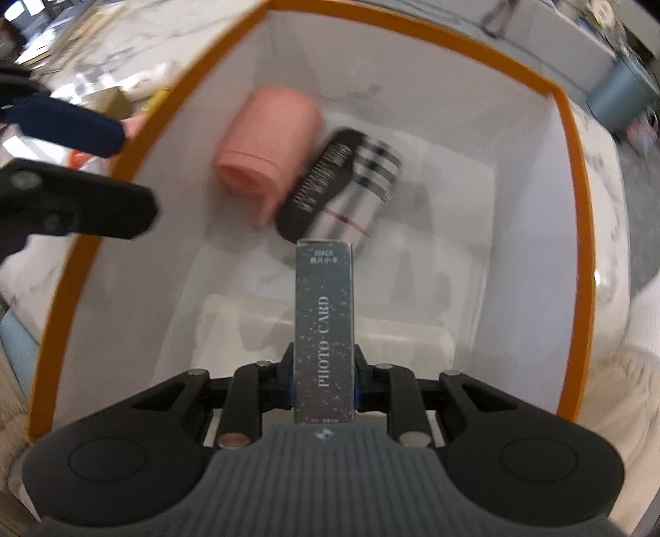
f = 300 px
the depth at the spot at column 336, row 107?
240 millimetres
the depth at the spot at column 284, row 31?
173 millimetres
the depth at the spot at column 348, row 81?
209 millimetres
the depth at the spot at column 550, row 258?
136 millimetres
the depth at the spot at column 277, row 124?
183 millimetres
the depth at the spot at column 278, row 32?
174 millimetres
